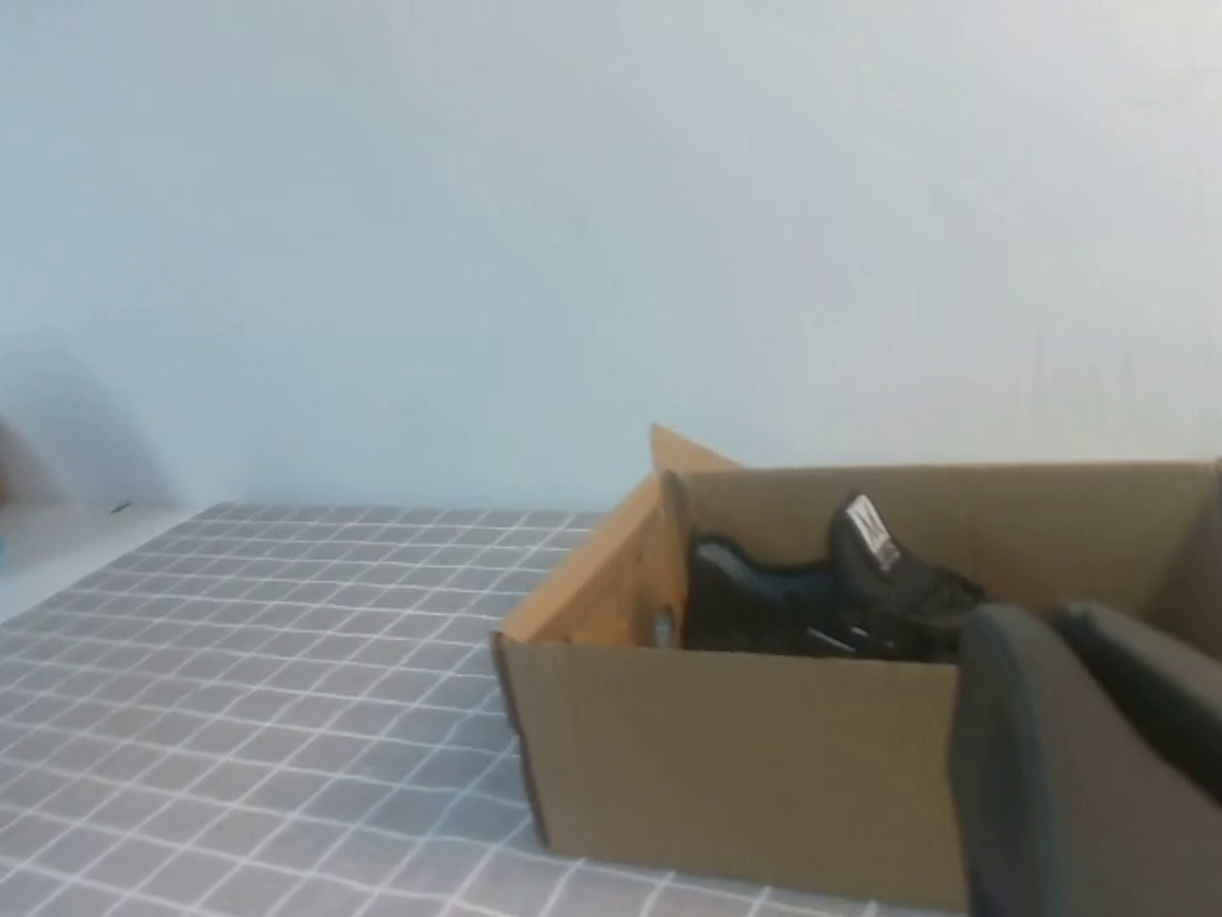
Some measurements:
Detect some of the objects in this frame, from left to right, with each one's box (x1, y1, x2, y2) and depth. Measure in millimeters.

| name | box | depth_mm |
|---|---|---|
| brown cardboard box | [495, 428, 1222, 909] | 491 |
| black plastic object | [682, 537, 853, 655] | 659 |
| black plastic object | [829, 493, 985, 661] | 590 |

